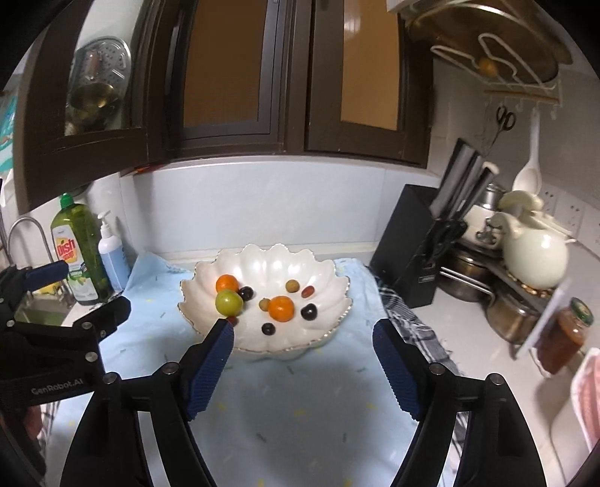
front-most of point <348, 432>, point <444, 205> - point <348, 432>
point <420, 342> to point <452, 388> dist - 334 mm
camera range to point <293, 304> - 374 mm
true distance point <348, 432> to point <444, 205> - 342 mm
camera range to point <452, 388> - 60 mm
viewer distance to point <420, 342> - 343 mm
